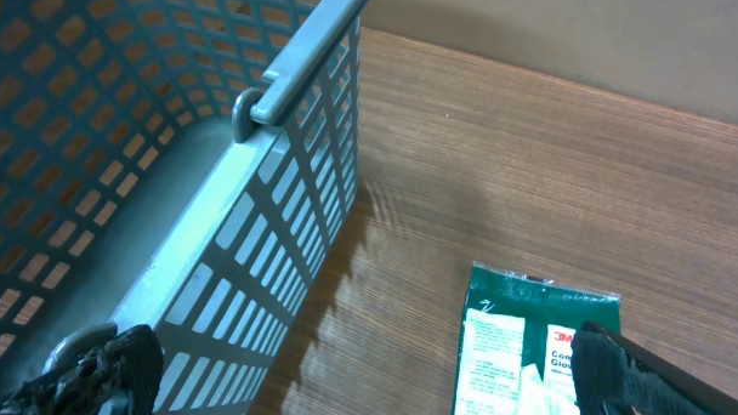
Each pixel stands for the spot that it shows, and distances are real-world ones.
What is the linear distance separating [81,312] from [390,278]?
0.308 m

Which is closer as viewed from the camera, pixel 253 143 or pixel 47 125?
pixel 253 143

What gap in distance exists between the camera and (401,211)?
0.437 meters

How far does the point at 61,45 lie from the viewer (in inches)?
12.33

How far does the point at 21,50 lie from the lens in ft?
0.950

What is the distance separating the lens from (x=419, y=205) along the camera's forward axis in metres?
0.438

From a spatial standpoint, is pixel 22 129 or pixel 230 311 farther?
pixel 22 129

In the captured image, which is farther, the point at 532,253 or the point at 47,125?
the point at 532,253

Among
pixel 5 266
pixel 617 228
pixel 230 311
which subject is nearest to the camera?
pixel 230 311

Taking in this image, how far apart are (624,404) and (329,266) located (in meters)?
0.350

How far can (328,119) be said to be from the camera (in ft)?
0.792

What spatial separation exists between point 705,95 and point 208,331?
0.554 m

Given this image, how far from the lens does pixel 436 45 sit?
55.0cm

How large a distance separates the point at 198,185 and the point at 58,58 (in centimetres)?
17.0

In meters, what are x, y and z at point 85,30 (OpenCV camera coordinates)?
(-0.237, -0.148, 0.326)

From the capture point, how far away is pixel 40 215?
34.8cm

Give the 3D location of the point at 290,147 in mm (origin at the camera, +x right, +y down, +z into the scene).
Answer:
(-41, -31, 205)

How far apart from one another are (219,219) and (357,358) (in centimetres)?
26.9

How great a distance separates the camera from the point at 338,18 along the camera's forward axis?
0.582 ft

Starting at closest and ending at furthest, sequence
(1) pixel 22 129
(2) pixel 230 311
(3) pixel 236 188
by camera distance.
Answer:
(3) pixel 236 188
(2) pixel 230 311
(1) pixel 22 129

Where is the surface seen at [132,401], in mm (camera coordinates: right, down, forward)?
(-47, 38, 77)

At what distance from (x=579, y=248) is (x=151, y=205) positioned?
458mm

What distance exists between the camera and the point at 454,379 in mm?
353
